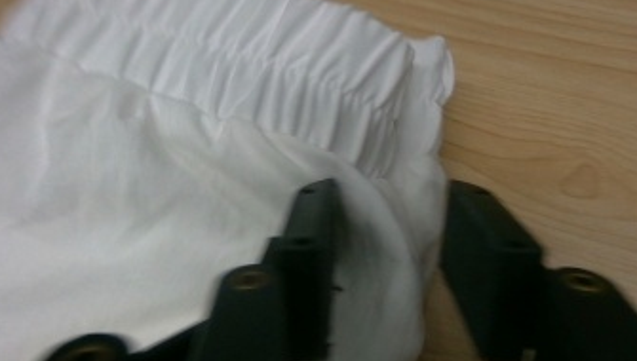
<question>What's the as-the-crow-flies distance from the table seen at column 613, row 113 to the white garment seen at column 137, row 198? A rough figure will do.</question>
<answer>Close to 17 centimetres.</answer>
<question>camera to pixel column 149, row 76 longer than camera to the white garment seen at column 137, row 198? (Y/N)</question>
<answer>Y</answer>
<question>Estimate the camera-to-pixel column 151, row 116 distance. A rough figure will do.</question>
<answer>Looks like 16 centimetres.</answer>
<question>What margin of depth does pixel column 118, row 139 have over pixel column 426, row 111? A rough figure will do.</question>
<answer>by 2 centimetres</answer>
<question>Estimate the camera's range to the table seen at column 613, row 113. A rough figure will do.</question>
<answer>14 centimetres from the camera.</answer>
